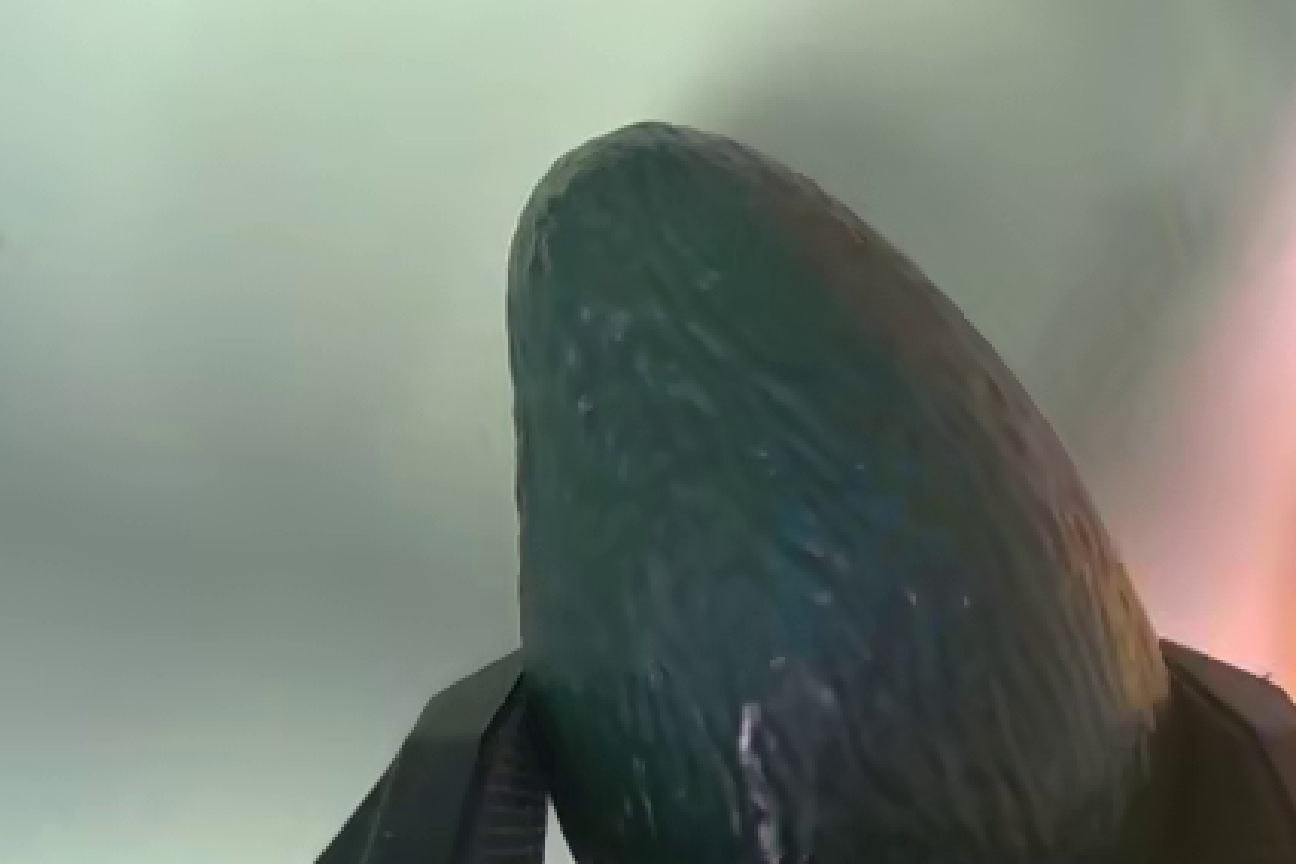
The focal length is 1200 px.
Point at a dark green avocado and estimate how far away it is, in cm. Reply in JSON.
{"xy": [847, 679], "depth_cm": 10.1}
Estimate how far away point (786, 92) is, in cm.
17.6
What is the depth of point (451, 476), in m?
0.172
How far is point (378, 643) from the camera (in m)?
0.172
